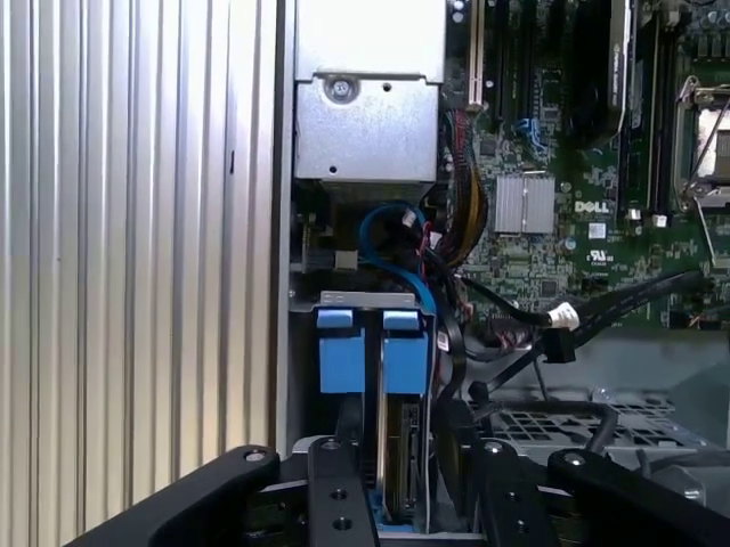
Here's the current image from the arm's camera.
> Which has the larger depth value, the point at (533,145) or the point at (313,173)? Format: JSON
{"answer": "point at (533,145)"}
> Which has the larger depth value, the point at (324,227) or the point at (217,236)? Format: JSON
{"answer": "point at (217,236)"}
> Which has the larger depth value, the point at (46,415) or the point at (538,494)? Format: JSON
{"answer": "point at (46,415)"}
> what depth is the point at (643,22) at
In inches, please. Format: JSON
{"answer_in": 12.6}
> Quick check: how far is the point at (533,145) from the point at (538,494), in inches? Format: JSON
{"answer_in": 11.8}
